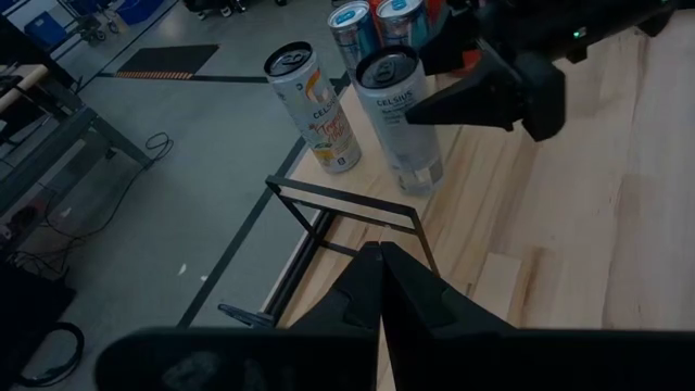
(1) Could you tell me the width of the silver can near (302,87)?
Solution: 5.3 centimeters
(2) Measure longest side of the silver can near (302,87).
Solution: 15.7 centimeters
